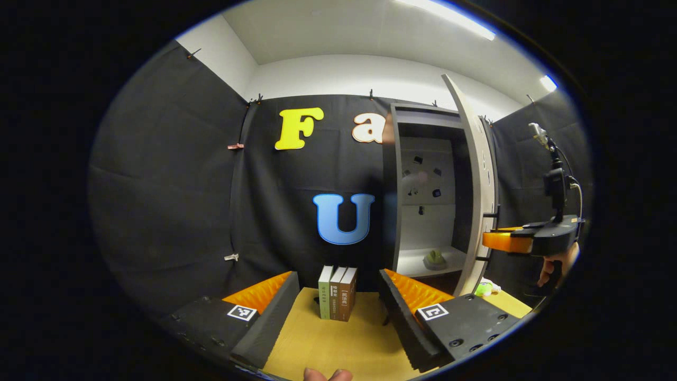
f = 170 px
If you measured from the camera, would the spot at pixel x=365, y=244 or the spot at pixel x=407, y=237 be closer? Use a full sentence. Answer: In this photo, of the spot at pixel x=365, y=244 and the spot at pixel x=407, y=237, the one closer to the camera is the spot at pixel x=407, y=237.
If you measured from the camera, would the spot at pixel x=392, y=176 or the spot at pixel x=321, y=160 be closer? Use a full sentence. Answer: In this photo, of the spot at pixel x=392, y=176 and the spot at pixel x=321, y=160, the one closer to the camera is the spot at pixel x=392, y=176.
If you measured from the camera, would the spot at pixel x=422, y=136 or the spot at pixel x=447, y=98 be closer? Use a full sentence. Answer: In this photo, of the spot at pixel x=422, y=136 and the spot at pixel x=447, y=98, the one closer to the camera is the spot at pixel x=422, y=136.
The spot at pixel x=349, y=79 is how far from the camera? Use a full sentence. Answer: The spot at pixel x=349, y=79 has a depth from the camera of 98 centimetres.
